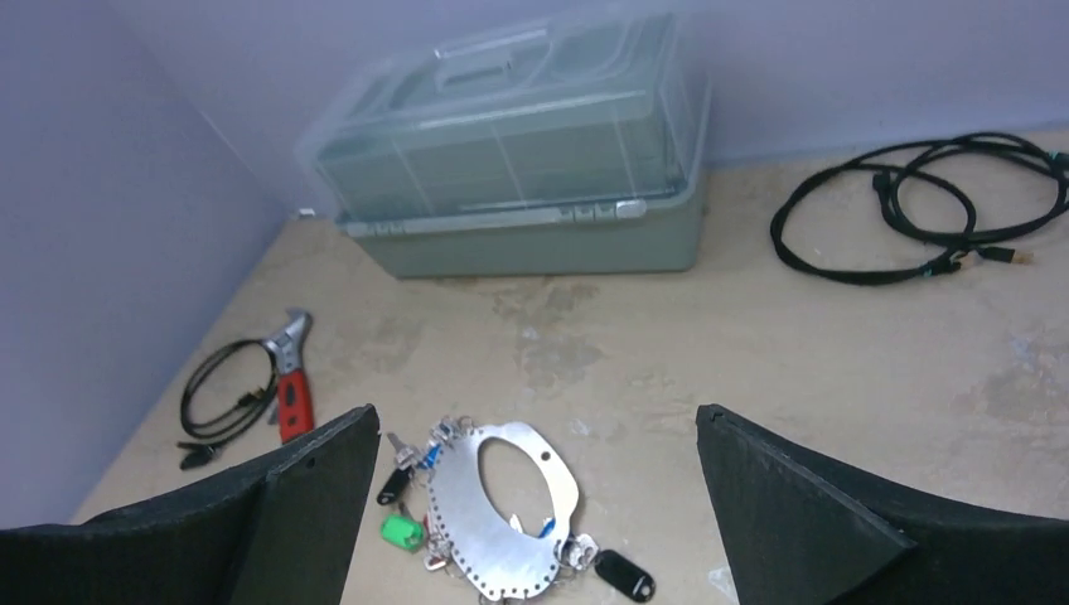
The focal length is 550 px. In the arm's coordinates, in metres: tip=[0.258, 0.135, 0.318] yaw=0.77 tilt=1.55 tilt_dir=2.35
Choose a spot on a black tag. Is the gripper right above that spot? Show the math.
Black tag: at (625, 576)
Going straight down, the gripper lands: below the picture
Offset right in the picture ~ -0.046 m
Offset up in the picture ~ 0.043 m
Picture right, in the arm's axes = (cos(yaw), sin(yaw)) = (cos(0.77), sin(0.77)) = (0.718, 0.696)
Picture up, in the arm's axes = (-sin(yaw), cos(yaw)) = (-0.696, 0.718)
Move = offset right * picture right + offset up * picture up = -0.046 * (0.718, 0.696) + 0.043 * (-0.696, 0.718) = (-0.063, -0.001) m
Goal = tip + move = (0.258, 0.135) + (-0.063, -0.001) = (0.195, 0.134) m
Distance to move = sqrt((-0.063)**2 + (-0.001)**2) = 0.063 m
Lined up (within 0.02 m)? 0.063 >= 0.02, so no
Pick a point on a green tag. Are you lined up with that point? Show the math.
Green tag: at (402, 530)
Going straight down, the gripper lands: below the picture
Offset right in the picture ~ -0.241 m
Offset up in the picture ~ 0.100 m
Picture right, in the arm's axes = (cos(yaw), sin(yaw)) = (cos(0.77), sin(0.77)) = (0.718, 0.696)
Picture up, in the arm's axes = (-sin(yaw), cos(yaw)) = (-0.696, 0.718)
Move = offset right * picture right + offset up * picture up = -0.241 * (0.718, 0.696) + 0.100 * (-0.696, 0.718) = (-0.243, -0.096) m
Goal = tip + move = (0.258, 0.135) + (-0.243, -0.096) = (0.015, 0.039) m
Distance to move = sqrt((-0.243)**2 + (-0.096)**2) = 0.261 m
Lined up (within 0.02 m)? 0.261 >= 0.02, so no
